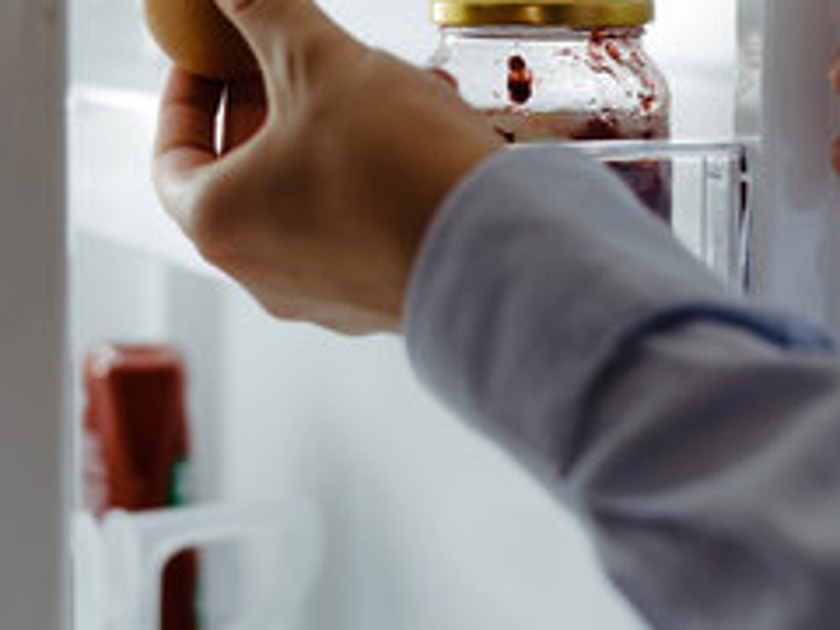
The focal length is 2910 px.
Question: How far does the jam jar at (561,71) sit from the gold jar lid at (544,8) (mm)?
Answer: 35

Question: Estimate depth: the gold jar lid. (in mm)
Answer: 858

